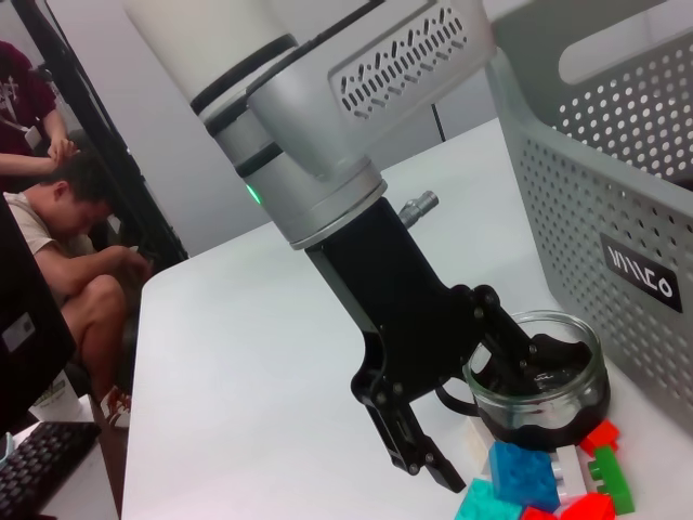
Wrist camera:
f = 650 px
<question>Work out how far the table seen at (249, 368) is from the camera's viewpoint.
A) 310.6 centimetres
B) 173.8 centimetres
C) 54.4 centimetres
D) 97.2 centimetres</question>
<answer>C</answer>
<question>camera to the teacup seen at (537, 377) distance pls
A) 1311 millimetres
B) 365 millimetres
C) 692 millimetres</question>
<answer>B</answer>
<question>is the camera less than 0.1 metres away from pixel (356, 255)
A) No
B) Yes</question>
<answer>A</answer>
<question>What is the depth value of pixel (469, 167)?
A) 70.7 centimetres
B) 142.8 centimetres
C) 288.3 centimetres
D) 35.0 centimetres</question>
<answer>A</answer>
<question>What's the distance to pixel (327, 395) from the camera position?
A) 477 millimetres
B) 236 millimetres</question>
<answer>A</answer>
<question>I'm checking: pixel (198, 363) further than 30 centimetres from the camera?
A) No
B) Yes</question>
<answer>B</answer>
